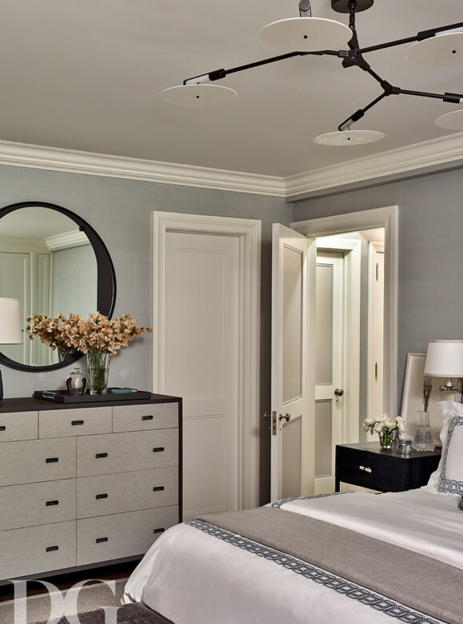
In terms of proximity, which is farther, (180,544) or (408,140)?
(408,140)

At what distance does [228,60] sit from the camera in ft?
9.59

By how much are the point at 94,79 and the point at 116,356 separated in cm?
201

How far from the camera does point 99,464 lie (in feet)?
13.5

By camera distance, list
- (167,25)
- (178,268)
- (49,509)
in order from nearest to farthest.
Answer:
(167,25) → (49,509) → (178,268)

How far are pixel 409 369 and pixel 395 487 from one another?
76cm

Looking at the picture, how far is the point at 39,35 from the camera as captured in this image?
2656 millimetres

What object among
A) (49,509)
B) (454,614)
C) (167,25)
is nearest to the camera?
(454,614)

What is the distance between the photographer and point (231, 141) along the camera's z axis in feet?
13.8

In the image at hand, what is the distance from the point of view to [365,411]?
6.31 m

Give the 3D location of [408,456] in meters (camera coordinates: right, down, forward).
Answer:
(0.96, 0.79, 4.06)

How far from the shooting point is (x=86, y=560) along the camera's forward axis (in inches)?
160

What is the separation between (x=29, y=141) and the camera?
4216 mm

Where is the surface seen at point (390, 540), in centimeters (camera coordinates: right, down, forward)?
(59, 84, 275)

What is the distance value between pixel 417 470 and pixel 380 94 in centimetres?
197

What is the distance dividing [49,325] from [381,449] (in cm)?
205

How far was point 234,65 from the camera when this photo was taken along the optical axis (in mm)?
2983

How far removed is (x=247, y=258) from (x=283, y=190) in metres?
0.57

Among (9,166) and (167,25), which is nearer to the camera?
(167,25)

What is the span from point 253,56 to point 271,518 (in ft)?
6.01

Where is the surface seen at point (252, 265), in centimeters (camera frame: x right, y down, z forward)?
(15, -33, 530)

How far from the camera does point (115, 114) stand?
3654mm

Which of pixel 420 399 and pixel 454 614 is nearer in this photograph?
pixel 454 614
